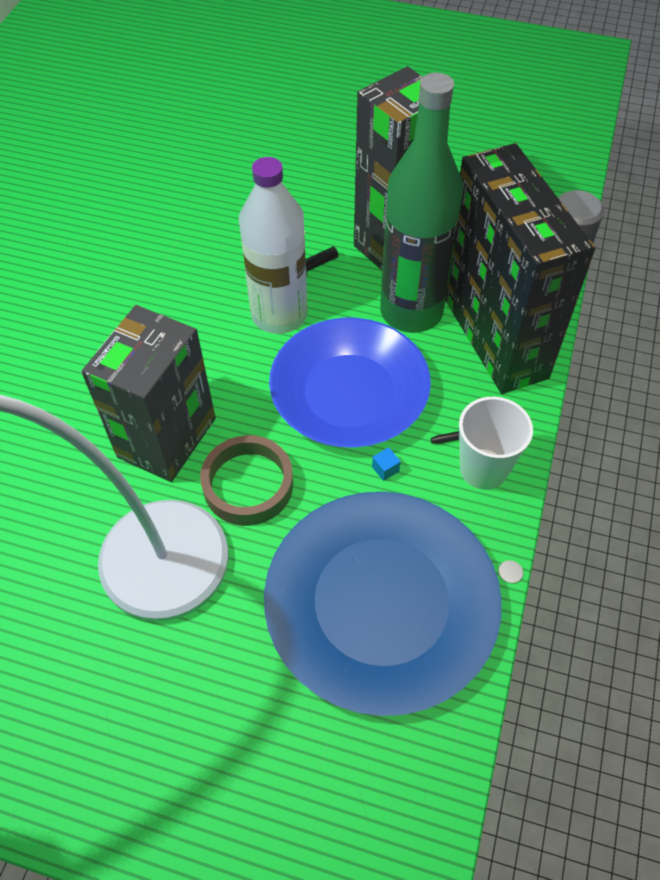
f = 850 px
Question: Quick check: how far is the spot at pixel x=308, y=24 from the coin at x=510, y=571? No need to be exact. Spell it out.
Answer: Ninety-five centimetres

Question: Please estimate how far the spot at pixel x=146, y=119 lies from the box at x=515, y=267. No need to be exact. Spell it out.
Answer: Sixty-five centimetres

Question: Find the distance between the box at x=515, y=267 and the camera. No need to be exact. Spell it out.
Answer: Eighty-two centimetres

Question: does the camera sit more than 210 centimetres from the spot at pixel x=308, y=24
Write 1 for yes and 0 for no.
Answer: 0

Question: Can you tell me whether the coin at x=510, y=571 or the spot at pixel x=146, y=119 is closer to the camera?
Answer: The coin at x=510, y=571

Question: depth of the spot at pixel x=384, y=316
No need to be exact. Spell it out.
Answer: One hundred centimetres

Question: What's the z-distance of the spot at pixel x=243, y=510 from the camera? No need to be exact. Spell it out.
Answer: Eighty-four centimetres

